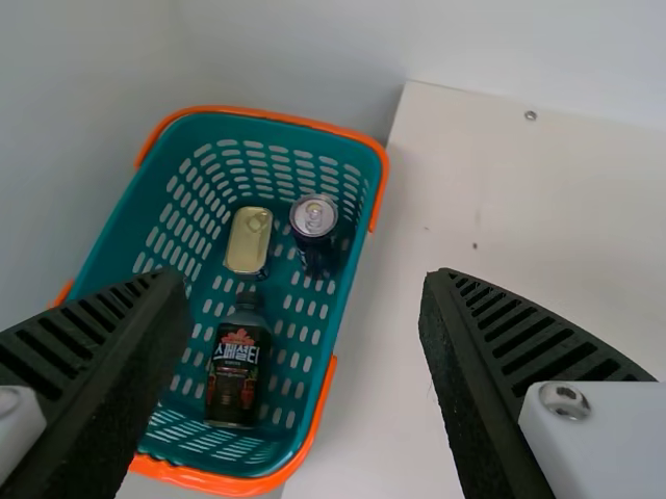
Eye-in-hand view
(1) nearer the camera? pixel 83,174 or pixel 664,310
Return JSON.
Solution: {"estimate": "pixel 664,310"}
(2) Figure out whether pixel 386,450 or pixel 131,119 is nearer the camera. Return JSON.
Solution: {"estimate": "pixel 386,450"}
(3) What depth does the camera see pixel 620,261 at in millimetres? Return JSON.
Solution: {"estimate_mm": 446}
